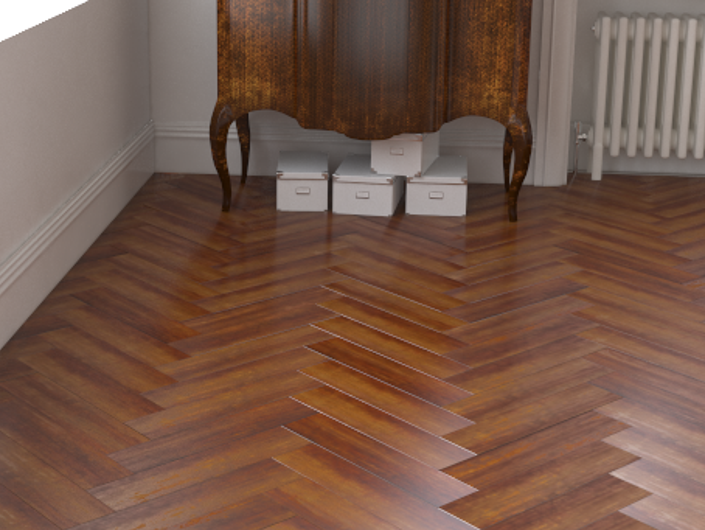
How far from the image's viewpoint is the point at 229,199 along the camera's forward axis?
5.50 metres

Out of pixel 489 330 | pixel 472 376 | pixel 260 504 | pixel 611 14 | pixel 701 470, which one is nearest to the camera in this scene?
pixel 260 504

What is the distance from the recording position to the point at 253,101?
210 inches

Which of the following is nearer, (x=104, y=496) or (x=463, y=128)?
(x=104, y=496)

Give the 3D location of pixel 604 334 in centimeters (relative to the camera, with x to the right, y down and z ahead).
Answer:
(77, 21, 424)

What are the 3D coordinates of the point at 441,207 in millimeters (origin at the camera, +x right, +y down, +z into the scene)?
(357, -231, 5504)

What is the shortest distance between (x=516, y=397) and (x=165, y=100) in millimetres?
2805

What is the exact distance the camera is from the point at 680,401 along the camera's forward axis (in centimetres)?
376

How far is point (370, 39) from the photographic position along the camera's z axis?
17.0ft

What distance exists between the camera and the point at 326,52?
521 cm

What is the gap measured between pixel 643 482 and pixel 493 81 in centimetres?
232

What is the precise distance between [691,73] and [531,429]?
113 inches

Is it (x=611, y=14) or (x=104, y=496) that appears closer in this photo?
(x=104, y=496)

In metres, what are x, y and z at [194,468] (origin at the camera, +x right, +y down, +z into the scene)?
(-0.38, 0.49, 3.32)

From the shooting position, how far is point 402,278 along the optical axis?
15.5ft

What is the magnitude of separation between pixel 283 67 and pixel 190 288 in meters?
1.13

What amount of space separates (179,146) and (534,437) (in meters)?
2.99

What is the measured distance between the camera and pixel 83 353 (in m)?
4.02

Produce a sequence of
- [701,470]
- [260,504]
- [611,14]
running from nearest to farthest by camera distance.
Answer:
[260,504], [701,470], [611,14]

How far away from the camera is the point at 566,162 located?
19.7 ft

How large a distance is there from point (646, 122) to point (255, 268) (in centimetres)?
213

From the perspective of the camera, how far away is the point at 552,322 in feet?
14.2
